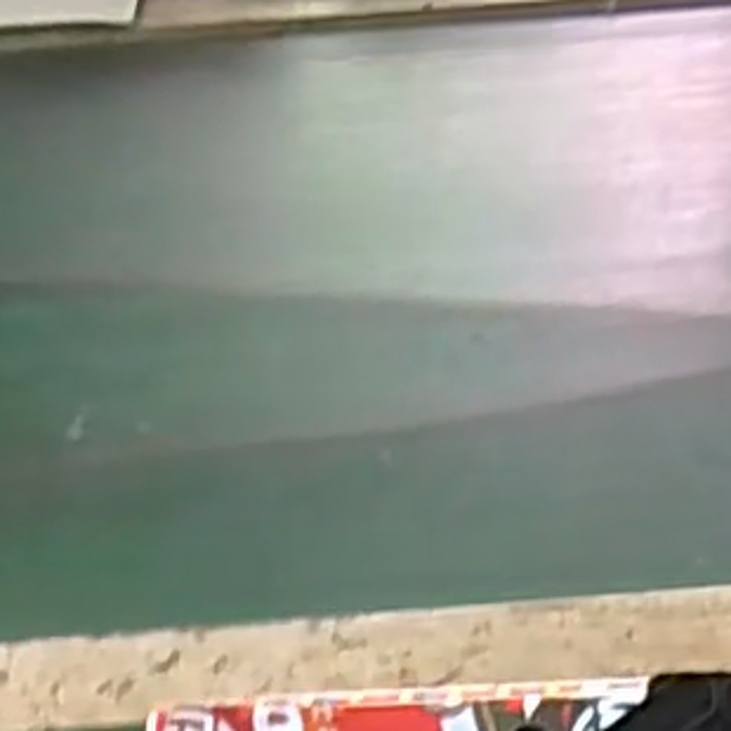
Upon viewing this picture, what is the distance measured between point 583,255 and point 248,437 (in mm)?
190

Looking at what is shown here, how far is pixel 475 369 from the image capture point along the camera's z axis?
591 mm

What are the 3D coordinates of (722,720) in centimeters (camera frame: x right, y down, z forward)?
(11.0, 10.9, 40.8)

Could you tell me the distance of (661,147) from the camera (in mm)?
683

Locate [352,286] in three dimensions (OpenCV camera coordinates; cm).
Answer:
(-0.6, -3.6, 63.4)

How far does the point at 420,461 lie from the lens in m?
0.55

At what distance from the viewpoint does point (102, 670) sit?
481 millimetres

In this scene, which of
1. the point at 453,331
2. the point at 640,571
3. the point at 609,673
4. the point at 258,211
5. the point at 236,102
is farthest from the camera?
the point at 236,102

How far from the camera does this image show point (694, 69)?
2.404 ft

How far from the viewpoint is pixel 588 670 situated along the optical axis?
0.46 metres

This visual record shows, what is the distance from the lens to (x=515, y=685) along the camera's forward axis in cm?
44.5

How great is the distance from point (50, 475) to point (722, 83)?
40.9 centimetres

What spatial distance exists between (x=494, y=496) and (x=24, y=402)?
7.80 inches

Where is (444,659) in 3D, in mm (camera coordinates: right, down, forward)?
(28, 102, 471)

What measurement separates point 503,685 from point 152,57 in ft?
1.55

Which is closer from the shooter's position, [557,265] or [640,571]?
[640,571]

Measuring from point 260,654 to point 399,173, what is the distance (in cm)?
29.0

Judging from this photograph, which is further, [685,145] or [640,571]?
[685,145]

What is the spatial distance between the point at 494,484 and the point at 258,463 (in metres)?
0.10

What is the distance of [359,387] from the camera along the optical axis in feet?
1.91

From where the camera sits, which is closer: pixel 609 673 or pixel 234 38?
pixel 609 673

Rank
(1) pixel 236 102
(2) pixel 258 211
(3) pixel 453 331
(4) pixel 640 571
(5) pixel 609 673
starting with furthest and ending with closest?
(1) pixel 236 102 → (2) pixel 258 211 → (3) pixel 453 331 → (4) pixel 640 571 → (5) pixel 609 673

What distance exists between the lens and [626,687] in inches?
17.41
